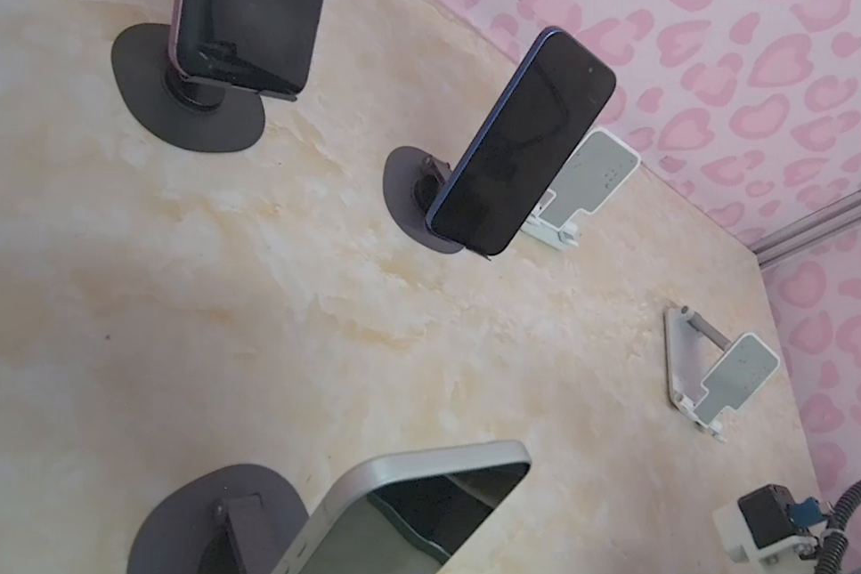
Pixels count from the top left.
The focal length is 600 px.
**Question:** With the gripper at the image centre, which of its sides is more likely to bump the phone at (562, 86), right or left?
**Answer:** Right

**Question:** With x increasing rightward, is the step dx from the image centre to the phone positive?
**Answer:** Yes

